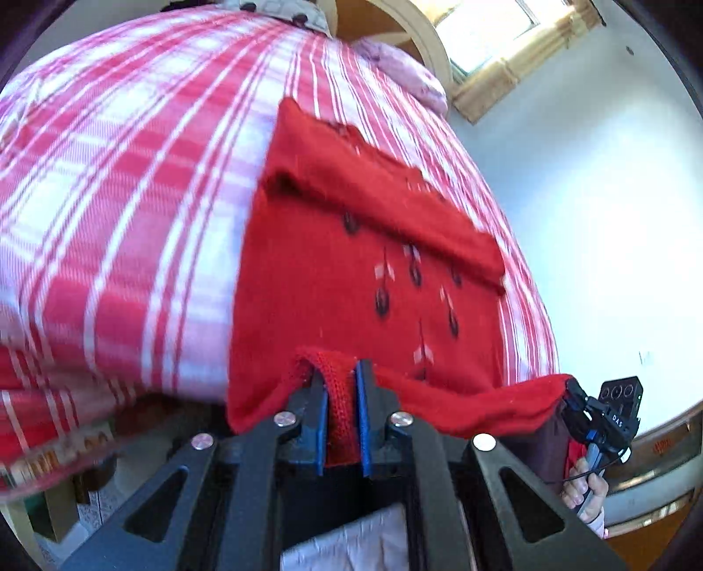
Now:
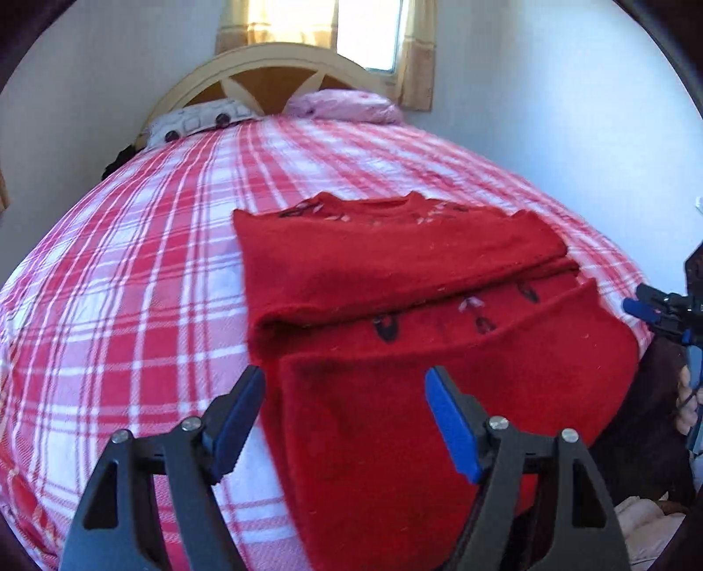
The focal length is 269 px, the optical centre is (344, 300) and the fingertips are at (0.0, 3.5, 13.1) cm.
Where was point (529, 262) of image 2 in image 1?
[467, 258]
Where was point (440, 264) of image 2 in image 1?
[405, 216]
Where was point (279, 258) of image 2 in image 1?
[304, 144]
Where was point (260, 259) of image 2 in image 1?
[290, 136]
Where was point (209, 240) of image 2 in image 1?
[251, 104]
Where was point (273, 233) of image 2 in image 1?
[306, 125]
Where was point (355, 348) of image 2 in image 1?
[325, 224]
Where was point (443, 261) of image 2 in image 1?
[408, 216]
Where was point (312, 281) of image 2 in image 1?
[320, 171]
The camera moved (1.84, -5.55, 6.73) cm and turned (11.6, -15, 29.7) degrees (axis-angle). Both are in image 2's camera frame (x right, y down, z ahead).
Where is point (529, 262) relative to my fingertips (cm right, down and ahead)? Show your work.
Match in image 1: (467, 258)
Lens distortion: too large to triangulate
Depth by eye ≈ 26.0 cm
Right of the camera ≈ 21.9 cm
Down from the camera ≈ -4.5 cm
Offset = (right, down, depth) - fingertips = (21.9, -4.5, 26.0) - (0.0, 3.5, 13.1) = (21.9, -8.0, 12.9) cm
If I closed now, would that point be between the fingertips? no
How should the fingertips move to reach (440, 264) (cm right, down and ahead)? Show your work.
Match in image 1: (405, 216)
Lens distortion: too large to triangulate
Depth by eye ≈ 25.6 cm
Right of the camera ≈ 9.7 cm
Down from the camera ≈ -3.6 cm
Offset = (right, down, depth) - fingertips = (9.7, -3.6, 25.6) - (0.0, 3.5, 13.1) = (9.7, -7.1, 12.5) cm
If I closed now, would that point be between the fingertips? no
